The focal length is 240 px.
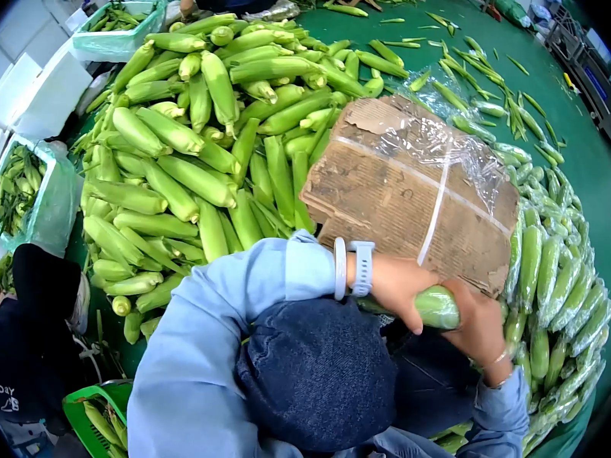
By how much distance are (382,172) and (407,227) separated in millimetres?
108

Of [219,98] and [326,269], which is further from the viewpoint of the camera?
[219,98]

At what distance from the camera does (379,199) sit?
1.285 feet

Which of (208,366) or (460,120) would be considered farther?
(460,120)

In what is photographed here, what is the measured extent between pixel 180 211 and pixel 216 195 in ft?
0.298

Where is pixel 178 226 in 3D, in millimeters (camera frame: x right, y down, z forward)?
(-281, -6, 467)

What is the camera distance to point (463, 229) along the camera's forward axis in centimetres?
37.6

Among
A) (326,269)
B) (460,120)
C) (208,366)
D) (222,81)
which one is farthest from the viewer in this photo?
(460,120)

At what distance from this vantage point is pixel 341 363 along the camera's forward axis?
0.411 feet

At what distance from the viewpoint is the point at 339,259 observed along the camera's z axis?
0.231 metres

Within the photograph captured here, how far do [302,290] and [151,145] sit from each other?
1.404 ft

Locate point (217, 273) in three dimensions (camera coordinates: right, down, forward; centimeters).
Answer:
(-9.8, 5.1, 24.7)

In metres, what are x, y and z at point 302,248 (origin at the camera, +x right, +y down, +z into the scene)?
(-0.003, 0.020, 0.247)

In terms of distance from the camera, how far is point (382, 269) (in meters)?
0.233

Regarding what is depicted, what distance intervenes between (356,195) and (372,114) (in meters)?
0.188

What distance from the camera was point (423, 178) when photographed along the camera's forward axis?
1.301 ft

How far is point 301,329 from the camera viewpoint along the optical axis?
0.522 feet

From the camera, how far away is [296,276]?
0.764 ft

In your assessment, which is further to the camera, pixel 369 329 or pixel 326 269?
pixel 326 269

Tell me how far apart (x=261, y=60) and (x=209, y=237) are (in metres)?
0.434

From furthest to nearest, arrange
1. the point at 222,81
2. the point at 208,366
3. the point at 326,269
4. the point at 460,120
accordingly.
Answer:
1. the point at 460,120
2. the point at 222,81
3. the point at 326,269
4. the point at 208,366

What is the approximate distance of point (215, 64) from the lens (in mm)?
425

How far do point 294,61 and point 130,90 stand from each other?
450 mm
